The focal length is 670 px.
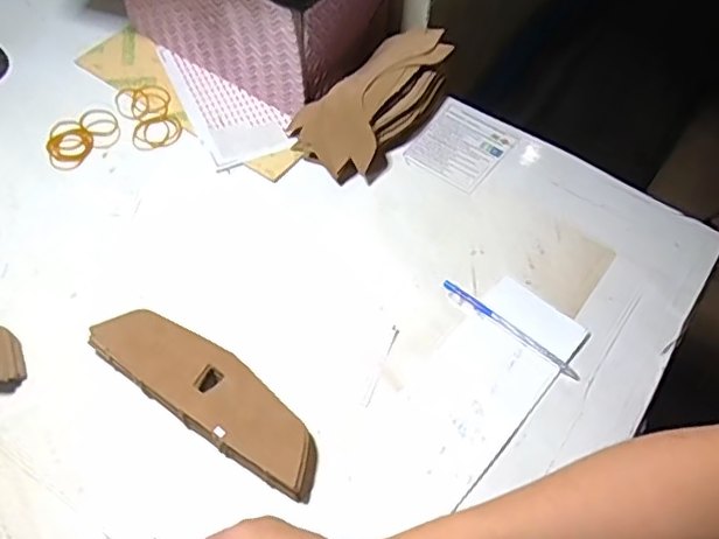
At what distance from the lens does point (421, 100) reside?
0.72 m

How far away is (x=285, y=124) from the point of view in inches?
28.95

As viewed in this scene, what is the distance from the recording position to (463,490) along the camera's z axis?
525 mm

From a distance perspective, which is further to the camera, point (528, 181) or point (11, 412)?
point (528, 181)

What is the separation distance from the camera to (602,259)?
65.0 cm

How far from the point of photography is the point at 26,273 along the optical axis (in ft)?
2.04

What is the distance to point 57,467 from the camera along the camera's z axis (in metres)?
0.53

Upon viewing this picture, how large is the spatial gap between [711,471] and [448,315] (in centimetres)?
29.1

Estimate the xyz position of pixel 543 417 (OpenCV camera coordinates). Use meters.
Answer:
(0.154, 0.124, 0.564)

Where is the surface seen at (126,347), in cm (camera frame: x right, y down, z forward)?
(-19.0, 6.3, 54.7)

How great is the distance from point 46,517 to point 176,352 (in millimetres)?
152

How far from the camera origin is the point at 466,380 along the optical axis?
58.0 centimetres

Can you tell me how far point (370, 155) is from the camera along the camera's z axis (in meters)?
0.68

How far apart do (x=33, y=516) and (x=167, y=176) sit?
345mm

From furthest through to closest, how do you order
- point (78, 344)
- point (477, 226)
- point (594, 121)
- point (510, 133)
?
point (594, 121), point (510, 133), point (477, 226), point (78, 344)

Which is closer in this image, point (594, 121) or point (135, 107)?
point (135, 107)

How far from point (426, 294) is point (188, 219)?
25.1 cm

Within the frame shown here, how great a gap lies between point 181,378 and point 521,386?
285 mm

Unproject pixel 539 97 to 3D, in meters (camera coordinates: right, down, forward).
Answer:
(0.475, -0.453, 1.767)

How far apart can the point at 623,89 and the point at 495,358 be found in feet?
4.28

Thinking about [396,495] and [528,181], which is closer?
[396,495]

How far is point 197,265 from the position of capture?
2.145 feet

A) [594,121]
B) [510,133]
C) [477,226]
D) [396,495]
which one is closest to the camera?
[396,495]
